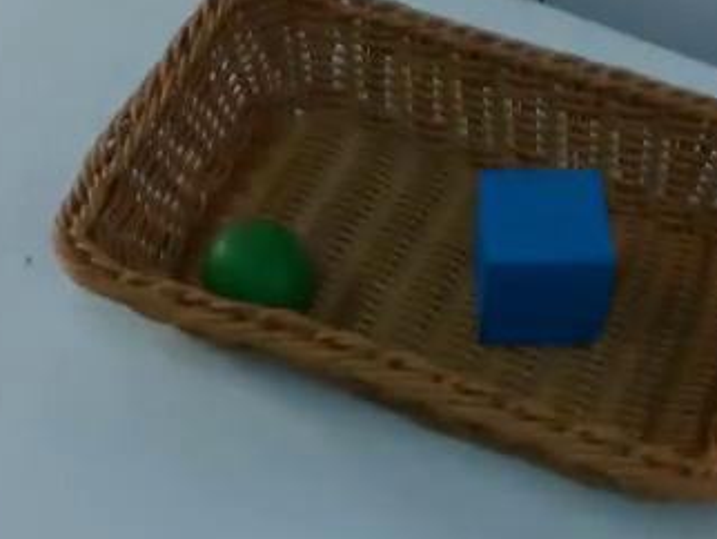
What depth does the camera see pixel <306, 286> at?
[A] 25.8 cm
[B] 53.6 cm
B
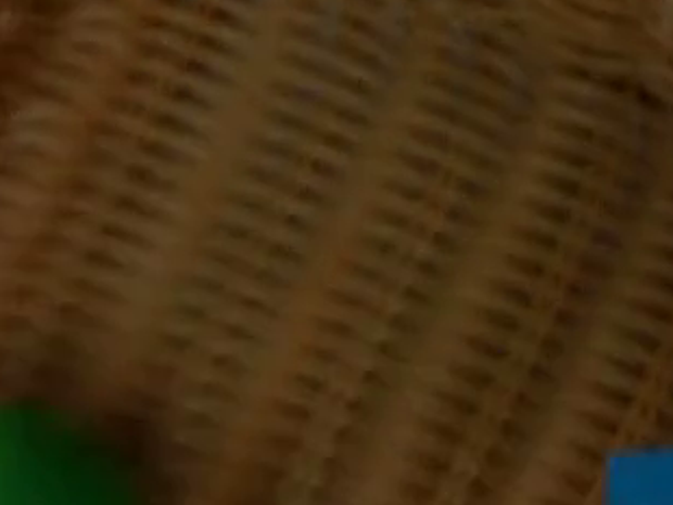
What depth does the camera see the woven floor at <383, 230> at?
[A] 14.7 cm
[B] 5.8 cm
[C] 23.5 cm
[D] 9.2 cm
C
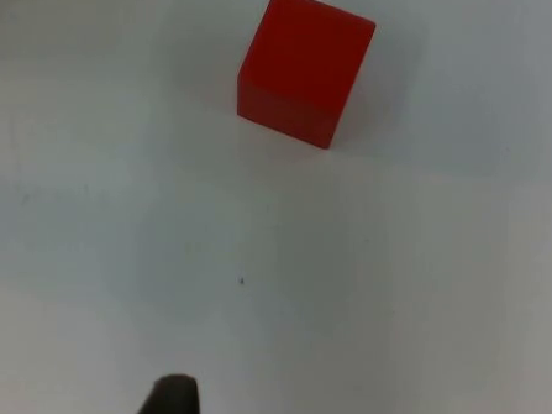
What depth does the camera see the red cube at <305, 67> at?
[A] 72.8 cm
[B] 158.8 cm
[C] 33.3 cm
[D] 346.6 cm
C
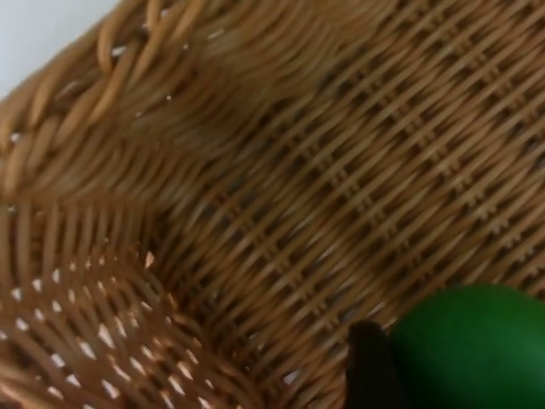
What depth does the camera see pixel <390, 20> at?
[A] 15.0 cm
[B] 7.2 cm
A
